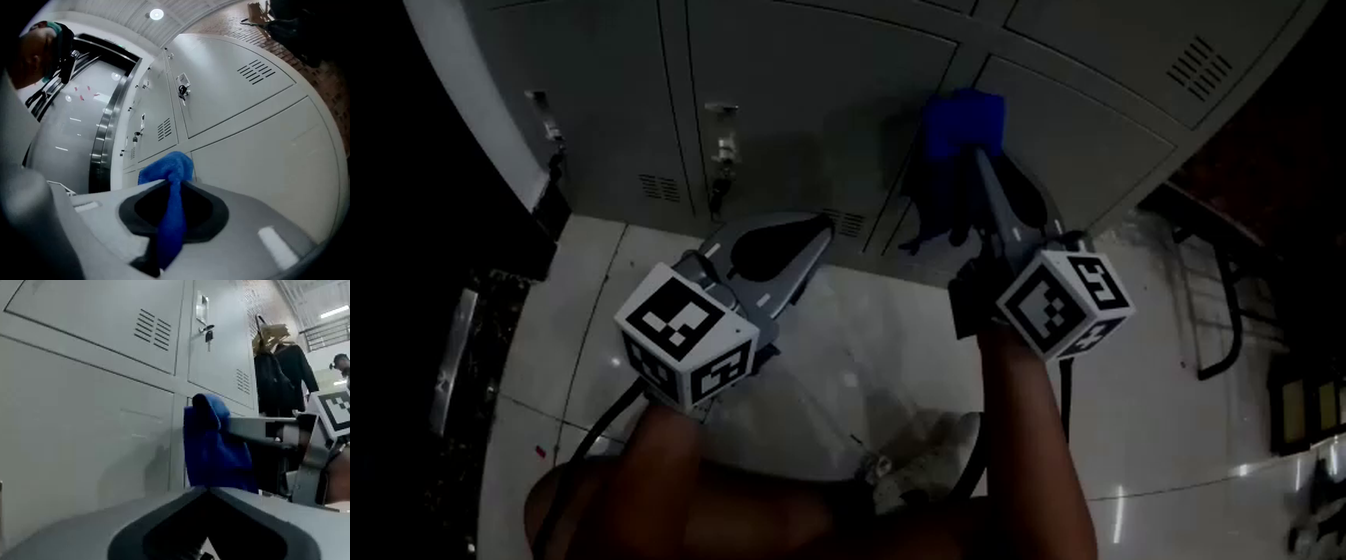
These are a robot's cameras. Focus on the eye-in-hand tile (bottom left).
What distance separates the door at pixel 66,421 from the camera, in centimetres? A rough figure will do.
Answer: The depth is 19 cm.
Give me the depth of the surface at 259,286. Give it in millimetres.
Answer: I'd say 2712 mm.
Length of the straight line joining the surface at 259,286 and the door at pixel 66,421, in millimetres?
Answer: Around 4141 mm, point to point.
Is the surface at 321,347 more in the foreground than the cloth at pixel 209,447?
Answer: No
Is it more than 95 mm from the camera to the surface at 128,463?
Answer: Yes
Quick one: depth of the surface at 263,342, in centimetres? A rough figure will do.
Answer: I'd say 122 cm.
